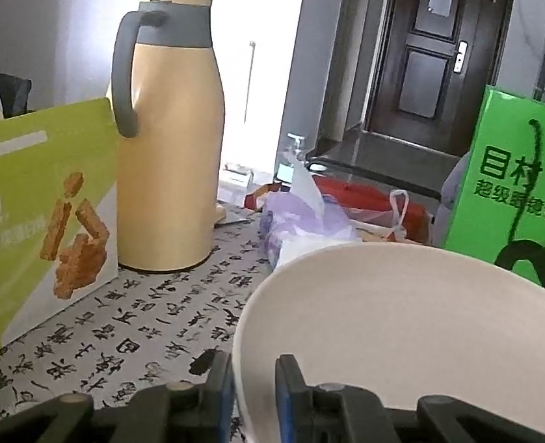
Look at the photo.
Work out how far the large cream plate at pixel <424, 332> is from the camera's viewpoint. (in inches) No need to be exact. 9 in
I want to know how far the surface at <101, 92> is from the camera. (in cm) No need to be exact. 344 cm
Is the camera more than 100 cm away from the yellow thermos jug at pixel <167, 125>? no
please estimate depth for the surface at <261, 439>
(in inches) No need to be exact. 5 in
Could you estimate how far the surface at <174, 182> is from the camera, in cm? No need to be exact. 54 cm
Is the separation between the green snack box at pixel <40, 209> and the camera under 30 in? yes
